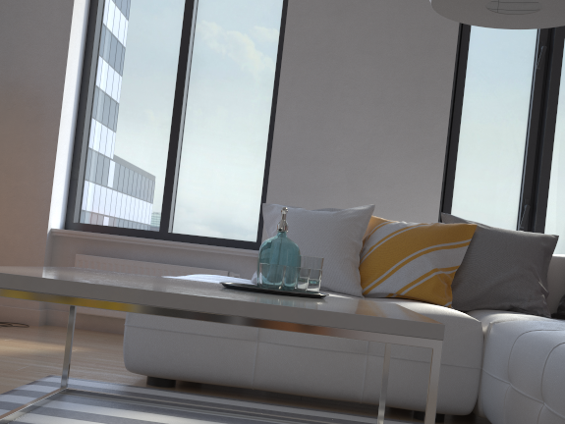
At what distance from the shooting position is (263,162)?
5646 mm

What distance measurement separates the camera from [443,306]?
148 inches

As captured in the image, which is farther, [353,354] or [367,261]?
[367,261]

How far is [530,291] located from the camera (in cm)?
389

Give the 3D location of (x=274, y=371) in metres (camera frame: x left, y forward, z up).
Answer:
(0.03, 3.27, -0.60)

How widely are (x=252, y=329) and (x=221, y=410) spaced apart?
47 cm

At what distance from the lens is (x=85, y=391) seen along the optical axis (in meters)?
2.90

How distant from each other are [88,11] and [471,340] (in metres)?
3.54

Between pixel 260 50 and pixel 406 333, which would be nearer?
pixel 406 333

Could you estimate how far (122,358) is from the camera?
4104 millimetres

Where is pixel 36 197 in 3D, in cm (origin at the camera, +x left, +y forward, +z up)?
(149, 522, 9)

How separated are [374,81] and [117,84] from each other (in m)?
1.71

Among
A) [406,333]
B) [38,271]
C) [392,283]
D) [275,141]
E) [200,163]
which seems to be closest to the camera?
[406,333]

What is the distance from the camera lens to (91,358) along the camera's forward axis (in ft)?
13.0

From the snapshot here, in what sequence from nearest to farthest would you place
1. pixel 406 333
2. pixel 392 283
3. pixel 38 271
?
1. pixel 406 333
2. pixel 38 271
3. pixel 392 283

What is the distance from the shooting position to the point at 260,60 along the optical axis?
569 cm

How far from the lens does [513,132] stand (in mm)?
5602

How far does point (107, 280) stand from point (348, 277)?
1909 millimetres

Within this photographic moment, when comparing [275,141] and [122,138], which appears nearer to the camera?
[275,141]

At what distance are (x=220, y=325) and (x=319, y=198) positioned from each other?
1989mm

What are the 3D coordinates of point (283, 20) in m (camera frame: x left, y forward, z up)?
(0.00, 5.57, 1.21)

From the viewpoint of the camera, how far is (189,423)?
265 centimetres

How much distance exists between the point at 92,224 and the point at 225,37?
1.49 metres
